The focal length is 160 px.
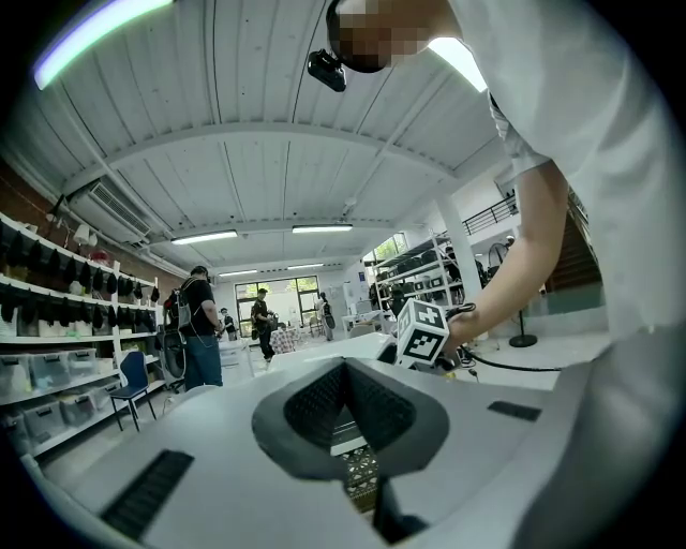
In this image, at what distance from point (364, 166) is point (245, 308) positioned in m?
4.970

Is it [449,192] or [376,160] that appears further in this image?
[449,192]

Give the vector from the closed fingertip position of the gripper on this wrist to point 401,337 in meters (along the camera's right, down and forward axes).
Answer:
(0.095, 0.052, 0.151)

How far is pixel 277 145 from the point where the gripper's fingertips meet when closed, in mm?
2248

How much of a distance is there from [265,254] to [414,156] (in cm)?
437.4

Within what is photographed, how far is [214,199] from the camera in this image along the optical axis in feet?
6.640

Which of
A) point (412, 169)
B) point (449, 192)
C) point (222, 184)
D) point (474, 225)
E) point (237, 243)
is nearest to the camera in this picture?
point (222, 184)

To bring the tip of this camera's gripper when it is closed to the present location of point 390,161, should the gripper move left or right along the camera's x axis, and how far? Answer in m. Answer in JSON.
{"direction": "right", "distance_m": 0.726}

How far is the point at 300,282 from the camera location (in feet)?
16.536

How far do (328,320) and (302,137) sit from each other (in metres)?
4.289

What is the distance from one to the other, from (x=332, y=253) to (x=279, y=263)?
5.459ft

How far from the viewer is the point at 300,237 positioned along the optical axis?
398.6 centimetres

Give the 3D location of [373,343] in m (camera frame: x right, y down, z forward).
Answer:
(0.108, 0.227, 0.518)

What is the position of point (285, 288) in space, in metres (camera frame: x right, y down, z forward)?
(-1.773, 0.401, 4.971)

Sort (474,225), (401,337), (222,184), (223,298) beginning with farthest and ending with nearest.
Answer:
(474,225) > (223,298) > (222,184) > (401,337)

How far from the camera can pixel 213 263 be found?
4030 millimetres

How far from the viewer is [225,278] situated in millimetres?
4600

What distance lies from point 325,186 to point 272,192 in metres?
0.845

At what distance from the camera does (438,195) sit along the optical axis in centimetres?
273.3

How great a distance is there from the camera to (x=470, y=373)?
4.728 feet

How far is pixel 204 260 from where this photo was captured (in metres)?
3.582

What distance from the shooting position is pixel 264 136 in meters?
1.220

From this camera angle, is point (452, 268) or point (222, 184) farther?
point (452, 268)

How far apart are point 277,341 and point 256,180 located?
3061 millimetres

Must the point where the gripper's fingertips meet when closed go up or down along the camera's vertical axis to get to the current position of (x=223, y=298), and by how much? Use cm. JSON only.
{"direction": "down", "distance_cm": 66.4}

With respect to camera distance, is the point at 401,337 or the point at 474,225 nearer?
the point at 401,337

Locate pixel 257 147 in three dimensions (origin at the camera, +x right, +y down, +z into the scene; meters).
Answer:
(-0.971, -1.498, 1.461)
